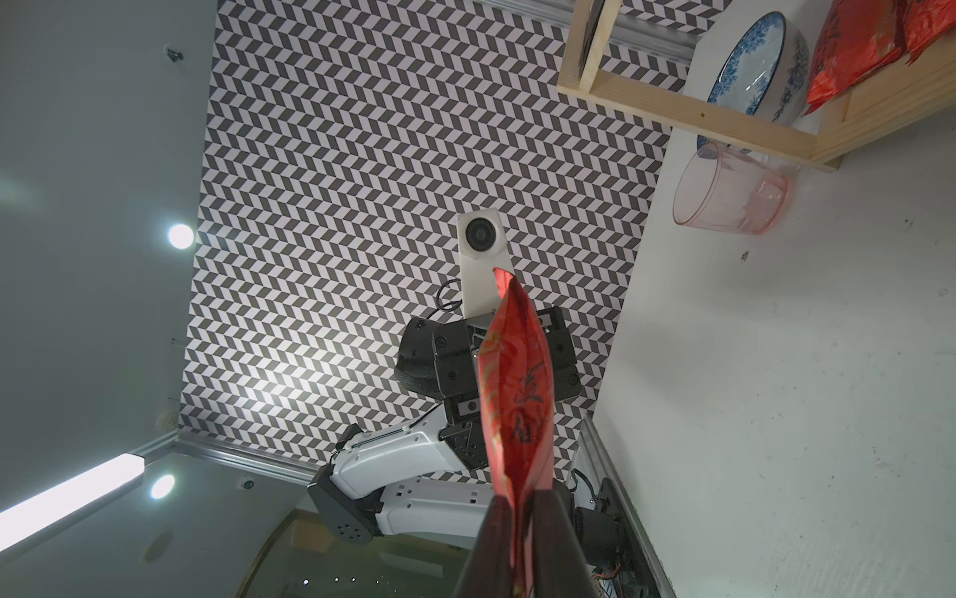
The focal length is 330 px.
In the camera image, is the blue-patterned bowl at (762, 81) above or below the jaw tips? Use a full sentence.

The blue-patterned bowl at (762, 81) appears above the jaw tips in the camera image.

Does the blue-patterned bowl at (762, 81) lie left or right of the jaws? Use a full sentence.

To bring the tool in line with the blue-patterned bowl at (762, 81), nudge it right.

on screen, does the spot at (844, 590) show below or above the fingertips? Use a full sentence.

The spot at (844, 590) appears below the fingertips in the image.

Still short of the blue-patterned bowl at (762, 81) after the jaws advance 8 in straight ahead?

yes

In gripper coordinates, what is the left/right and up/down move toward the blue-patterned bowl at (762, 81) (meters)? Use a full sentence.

The sideways and vertical offset from the gripper's axis to the blue-patterned bowl at (762, 81) is 0.233 m to the right and 0.126 m up.

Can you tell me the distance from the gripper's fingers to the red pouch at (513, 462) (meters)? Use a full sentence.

The separation between the fingertips and the red pouch at (513, 462) measures 0.025 m.

